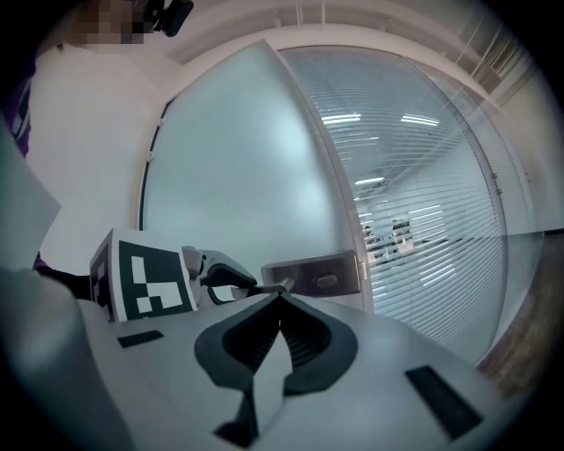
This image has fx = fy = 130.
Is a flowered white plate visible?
no
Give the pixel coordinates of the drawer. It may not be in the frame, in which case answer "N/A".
N/A
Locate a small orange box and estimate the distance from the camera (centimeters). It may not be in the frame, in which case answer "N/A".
N/A
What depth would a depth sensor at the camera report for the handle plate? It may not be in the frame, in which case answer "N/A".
Approximately 20.8 cm.
